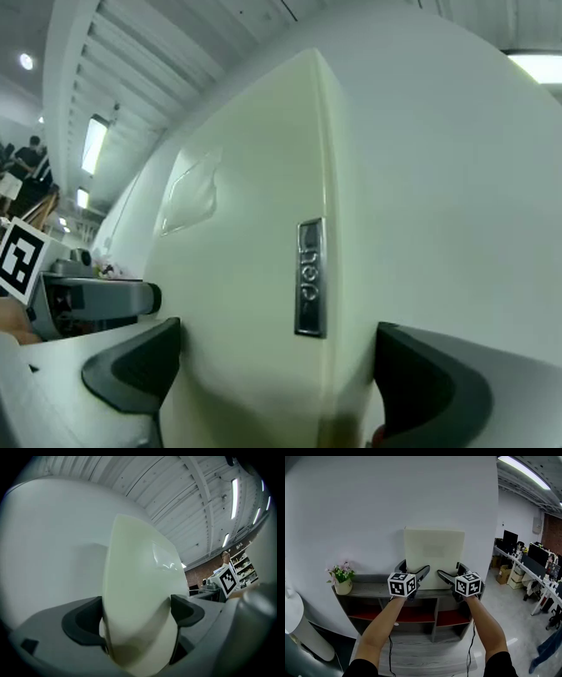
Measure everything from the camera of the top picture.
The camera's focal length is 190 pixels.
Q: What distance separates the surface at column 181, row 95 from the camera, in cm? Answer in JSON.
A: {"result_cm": 138.2}
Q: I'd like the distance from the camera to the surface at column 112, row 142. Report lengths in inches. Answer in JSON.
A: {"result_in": 71.8}
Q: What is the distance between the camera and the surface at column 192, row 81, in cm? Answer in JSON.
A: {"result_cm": 127.8}
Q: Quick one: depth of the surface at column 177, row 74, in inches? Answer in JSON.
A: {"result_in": 47.3}
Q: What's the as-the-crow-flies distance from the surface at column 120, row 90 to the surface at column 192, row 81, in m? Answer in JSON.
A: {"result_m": 0.809}
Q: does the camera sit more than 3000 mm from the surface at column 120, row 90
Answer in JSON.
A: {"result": false}
